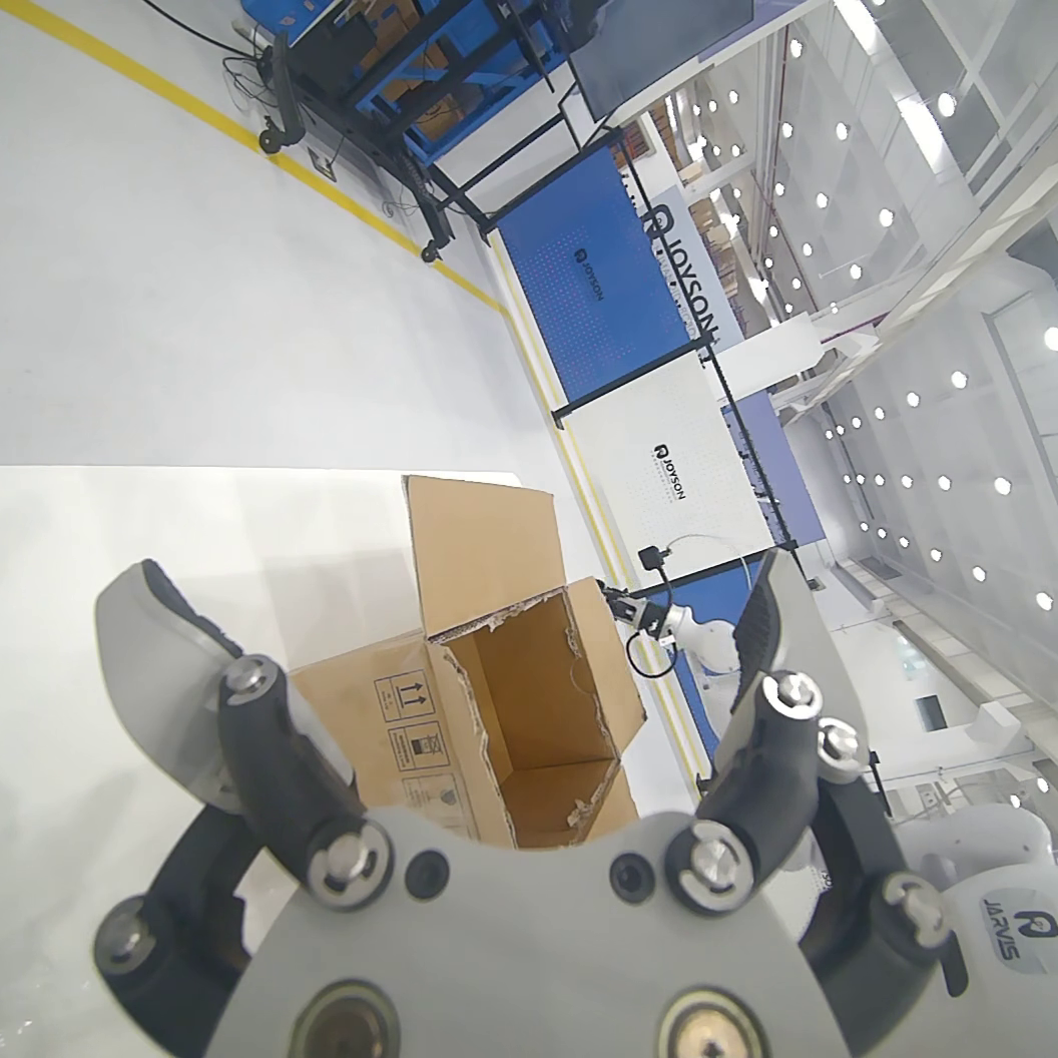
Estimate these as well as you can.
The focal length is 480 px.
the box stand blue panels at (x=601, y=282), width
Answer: roughly 34.5 in
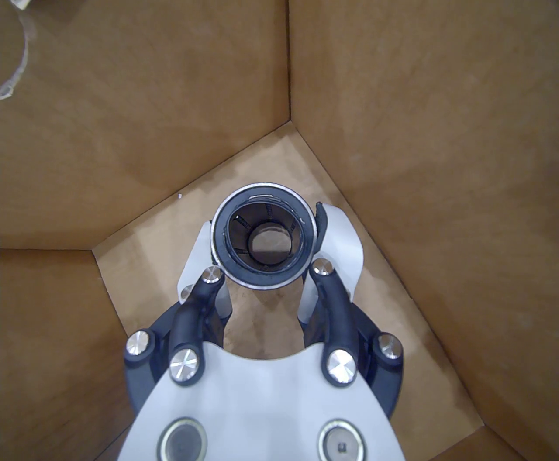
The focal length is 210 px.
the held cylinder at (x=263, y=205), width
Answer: roughly 1.9 in
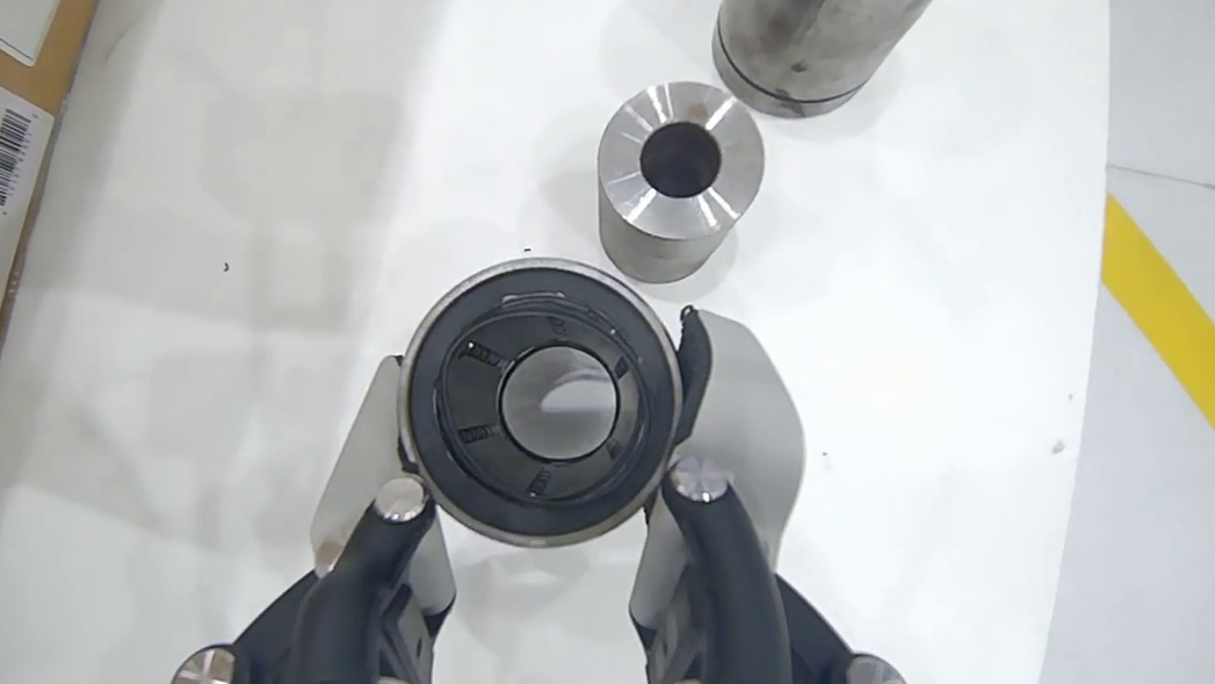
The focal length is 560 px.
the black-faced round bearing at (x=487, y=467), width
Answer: roughly 2.0 in
